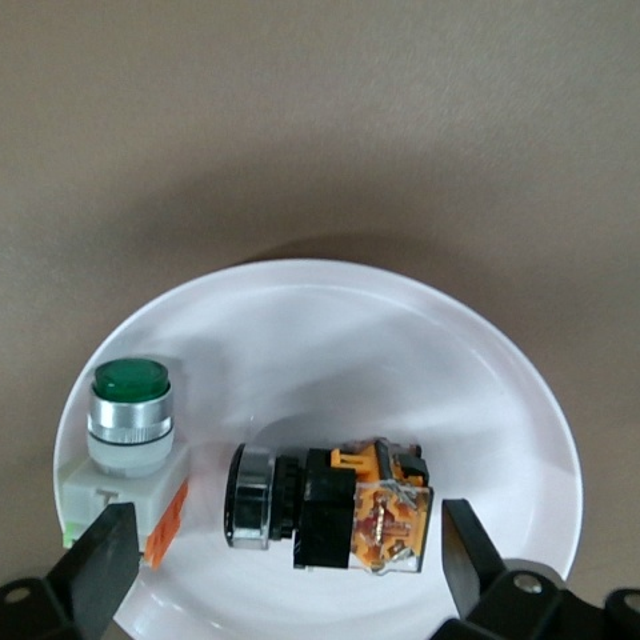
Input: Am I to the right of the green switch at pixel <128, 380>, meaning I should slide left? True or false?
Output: True
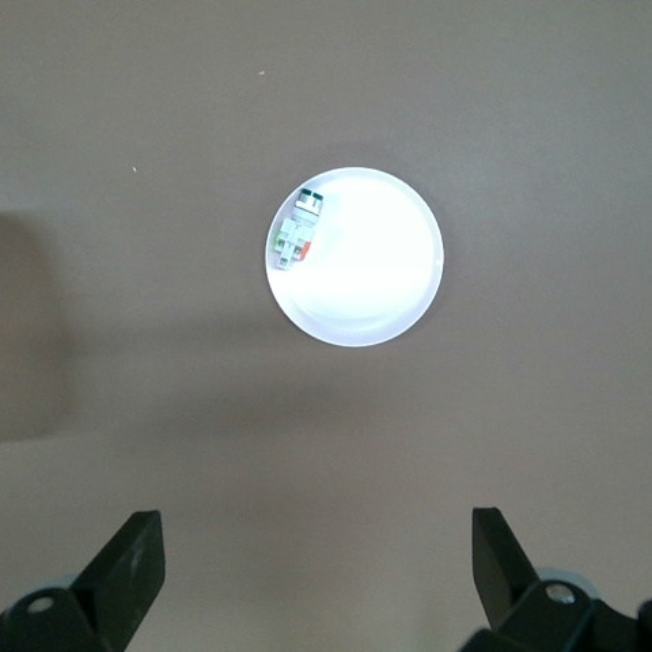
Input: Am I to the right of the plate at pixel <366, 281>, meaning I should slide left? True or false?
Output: False
